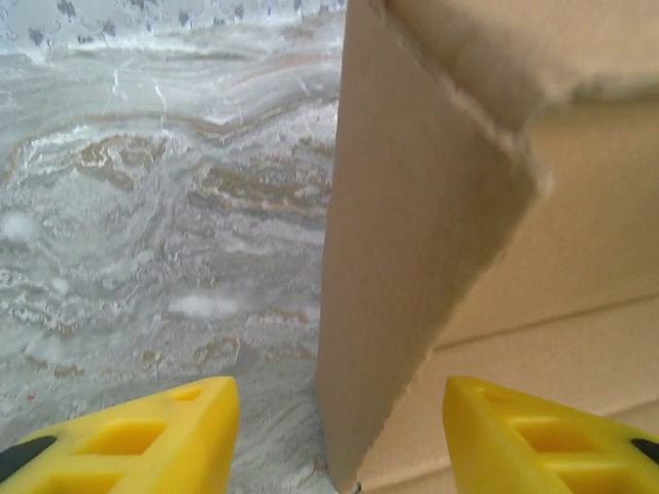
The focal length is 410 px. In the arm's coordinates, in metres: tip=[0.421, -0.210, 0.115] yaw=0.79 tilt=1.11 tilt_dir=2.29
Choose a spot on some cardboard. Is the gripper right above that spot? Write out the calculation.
Cardboard: at (492, 237)
Spot straight below the gripper: (306, 468)
Error right in the picture ≈ 0.008 m
Error up in the picture ≈ 0.000 m
Picture right, in the arm's axes = (cos(yaw), sin(yaw)) = (cos(0.79), sin(0.79)) = (0.704, 0.710)
Picture up, in the arm's axes = (-sin(yaw), cos(yaw)) = (-0.710, 0.704)
Move = error right × picture right + error up × picture up = 0.008 × (0.704, 0.710) + 0.000 × (-0.710, 0.704) = (0.006, 0.006) m
Target = tip + move = (0.421, -0.210) + (0.006, 0.006) = (0.427, -0.204) m
Length of the move = √(0.006² + 0.006²) = 0.008 m
Lined up (within 0.02 m)? 0.008 < 0.02, so yes
